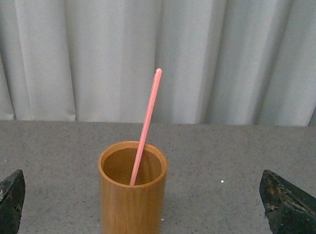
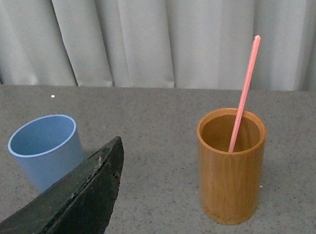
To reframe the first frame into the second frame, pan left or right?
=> left
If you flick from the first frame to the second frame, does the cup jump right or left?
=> right
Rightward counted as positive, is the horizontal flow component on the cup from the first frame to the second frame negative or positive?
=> positive
